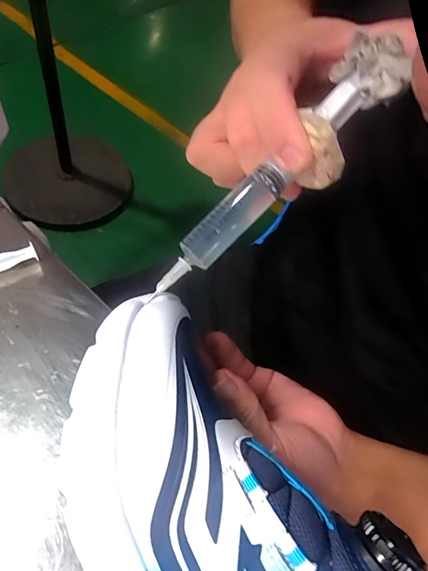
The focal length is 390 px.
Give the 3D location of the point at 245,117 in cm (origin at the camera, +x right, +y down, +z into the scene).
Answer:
(1.5, -7.9, 18.3)

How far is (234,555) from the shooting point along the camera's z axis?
0.139 meters

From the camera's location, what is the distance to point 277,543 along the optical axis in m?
0.142

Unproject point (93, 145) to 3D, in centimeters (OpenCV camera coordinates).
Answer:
(-36.9, -43.0, 119.0)

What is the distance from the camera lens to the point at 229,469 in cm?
14.9

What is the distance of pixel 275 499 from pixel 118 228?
3.817 ft

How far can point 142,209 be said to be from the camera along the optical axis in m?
1.278

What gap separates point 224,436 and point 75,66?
1.726 m

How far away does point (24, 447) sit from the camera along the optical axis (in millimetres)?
248

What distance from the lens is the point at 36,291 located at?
0.308m

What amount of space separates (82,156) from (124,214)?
211 millimetres

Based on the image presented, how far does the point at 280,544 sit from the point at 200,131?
0.629ft

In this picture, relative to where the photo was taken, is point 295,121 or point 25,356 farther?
point 25,356

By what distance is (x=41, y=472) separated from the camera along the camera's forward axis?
0.244 metres

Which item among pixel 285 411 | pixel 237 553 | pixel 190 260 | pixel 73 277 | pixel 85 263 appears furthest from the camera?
pixel 85 263

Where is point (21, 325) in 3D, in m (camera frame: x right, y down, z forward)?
(-0.145, 0.030, 0.291)

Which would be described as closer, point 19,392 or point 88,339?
point 19,392

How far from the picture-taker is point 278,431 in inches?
8.23

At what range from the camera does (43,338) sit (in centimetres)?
28.9

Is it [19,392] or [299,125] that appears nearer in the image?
[299,125]

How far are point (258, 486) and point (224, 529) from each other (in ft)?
0.063

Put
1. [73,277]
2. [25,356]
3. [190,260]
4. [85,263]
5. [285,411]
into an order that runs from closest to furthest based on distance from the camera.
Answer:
[190,260]
[285,411]
[25,356]
[73,277]
[85,263]

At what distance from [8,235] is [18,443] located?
0.171 meters
